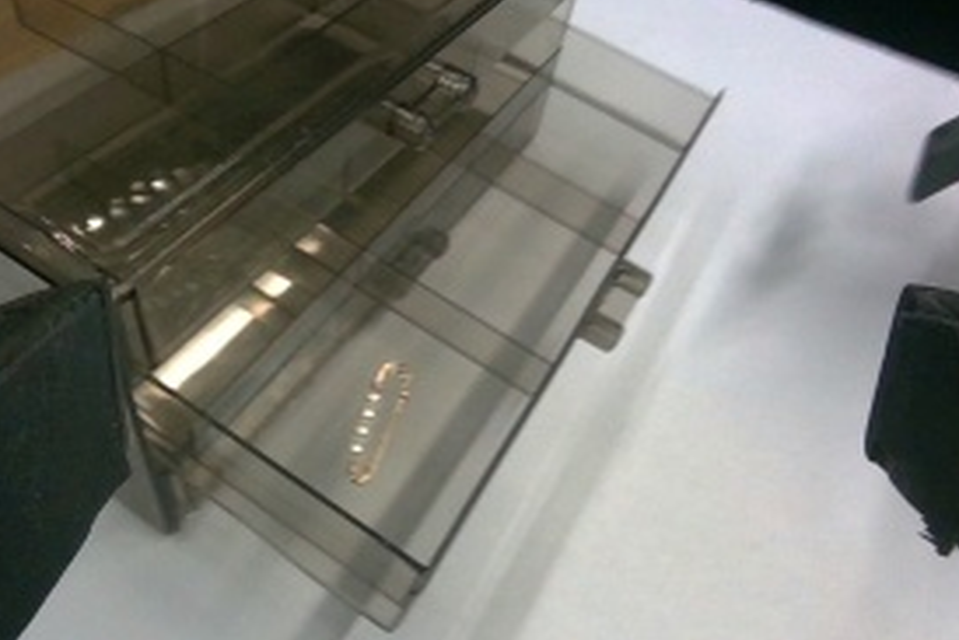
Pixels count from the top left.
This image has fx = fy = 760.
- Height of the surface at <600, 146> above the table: 1.9cm
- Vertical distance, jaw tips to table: 13.2cm
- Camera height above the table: 22.0cm
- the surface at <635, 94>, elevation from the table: 4.8cm
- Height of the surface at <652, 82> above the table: 5.6cm
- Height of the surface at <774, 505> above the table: 0.0cm
